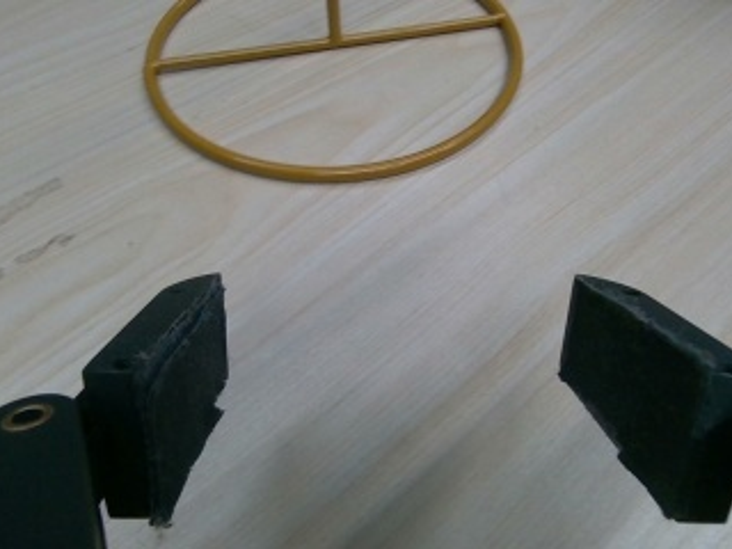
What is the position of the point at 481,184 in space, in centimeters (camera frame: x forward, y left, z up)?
(17.9, -4.1, 3.2)

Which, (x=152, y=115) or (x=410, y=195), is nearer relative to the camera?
(x=410, y=195)

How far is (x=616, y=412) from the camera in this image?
0.09 metres

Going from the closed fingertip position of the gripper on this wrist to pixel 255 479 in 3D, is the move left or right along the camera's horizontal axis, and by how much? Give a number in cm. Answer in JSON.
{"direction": "left", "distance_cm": 3.5}

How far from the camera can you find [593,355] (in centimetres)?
9.3

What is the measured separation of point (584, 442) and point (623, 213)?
0.271 feet

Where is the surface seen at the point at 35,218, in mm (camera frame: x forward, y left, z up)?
(170, 116, 20)

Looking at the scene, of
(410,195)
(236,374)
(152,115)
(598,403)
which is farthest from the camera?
(152,115)

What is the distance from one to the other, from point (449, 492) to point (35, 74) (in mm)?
236

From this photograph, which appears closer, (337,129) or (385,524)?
(385,524)

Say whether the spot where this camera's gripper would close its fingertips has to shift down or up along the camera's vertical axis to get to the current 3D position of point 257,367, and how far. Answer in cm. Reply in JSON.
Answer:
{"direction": "down", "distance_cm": 1.9}

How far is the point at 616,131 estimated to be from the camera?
194 mm

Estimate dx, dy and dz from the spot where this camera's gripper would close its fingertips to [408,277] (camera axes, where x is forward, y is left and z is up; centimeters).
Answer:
(4.5, -0.7, 0.6)

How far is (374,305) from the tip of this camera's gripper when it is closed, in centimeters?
4.0

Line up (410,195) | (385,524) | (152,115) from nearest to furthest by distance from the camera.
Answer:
(385,524), (410,195), (152,115)

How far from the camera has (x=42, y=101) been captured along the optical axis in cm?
20.3

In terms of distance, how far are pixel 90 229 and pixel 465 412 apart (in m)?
0.14

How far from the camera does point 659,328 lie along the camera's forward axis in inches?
3.06

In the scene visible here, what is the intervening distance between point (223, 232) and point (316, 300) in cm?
4.2

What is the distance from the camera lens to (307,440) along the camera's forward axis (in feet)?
0.43

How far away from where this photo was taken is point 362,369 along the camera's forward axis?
0.14m

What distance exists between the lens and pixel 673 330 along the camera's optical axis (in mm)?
77

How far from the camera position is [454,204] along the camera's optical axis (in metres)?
0.17

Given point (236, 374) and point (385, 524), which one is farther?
point (236, 374)

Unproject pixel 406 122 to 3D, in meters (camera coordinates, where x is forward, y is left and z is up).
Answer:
(0.194, -0.015, 0.059)

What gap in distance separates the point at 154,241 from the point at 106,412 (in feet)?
0.36

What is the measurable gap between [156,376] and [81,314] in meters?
0.10
